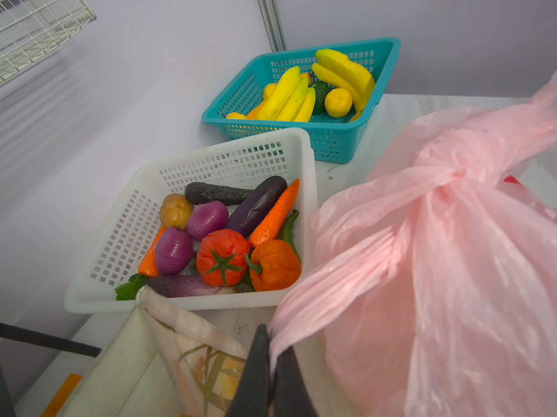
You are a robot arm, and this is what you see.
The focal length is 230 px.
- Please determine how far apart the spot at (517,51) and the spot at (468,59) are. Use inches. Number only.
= 2.7
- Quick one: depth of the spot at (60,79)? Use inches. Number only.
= 13.2
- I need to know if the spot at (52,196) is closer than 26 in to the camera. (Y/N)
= Y
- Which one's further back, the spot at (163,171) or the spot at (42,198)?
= spot at (163,171)
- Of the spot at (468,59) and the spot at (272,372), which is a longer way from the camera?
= spot at (468,59)
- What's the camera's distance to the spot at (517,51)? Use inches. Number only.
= 16.5
